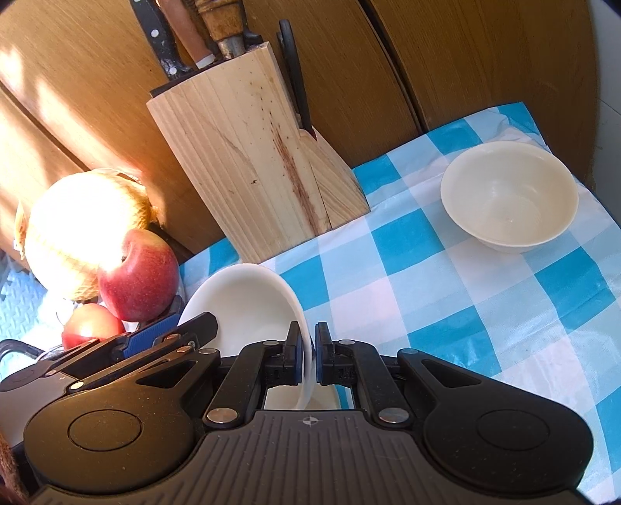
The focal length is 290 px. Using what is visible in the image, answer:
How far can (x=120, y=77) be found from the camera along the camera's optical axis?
21.5 centimetres

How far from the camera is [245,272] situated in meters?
0.165

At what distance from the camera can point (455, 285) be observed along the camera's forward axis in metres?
0.207

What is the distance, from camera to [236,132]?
0.223 meters

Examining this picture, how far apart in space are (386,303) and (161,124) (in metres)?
0.244

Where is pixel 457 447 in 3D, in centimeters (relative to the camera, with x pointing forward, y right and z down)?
(4.3, 2.9, 3.6)

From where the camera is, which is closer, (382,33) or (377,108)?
(382,33)

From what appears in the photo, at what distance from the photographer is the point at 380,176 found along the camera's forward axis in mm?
324

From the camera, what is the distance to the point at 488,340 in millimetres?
171

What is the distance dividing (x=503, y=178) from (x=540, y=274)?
90mm

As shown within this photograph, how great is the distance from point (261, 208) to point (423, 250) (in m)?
0.160

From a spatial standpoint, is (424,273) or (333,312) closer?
(424,273)

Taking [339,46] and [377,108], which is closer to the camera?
[339,46]

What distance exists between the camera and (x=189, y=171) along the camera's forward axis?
0.244m

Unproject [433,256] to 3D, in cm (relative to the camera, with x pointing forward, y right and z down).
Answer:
(23.2, 10.6, -0.5)

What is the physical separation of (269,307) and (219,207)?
0.153 metres

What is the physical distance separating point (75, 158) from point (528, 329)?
51.6cm

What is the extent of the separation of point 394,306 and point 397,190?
0.135 meters

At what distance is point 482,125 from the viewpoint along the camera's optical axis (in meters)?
0.278

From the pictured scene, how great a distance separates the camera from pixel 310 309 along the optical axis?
0.881ft

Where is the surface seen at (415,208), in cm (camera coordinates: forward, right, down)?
(27.0, 10.5, -5.3)
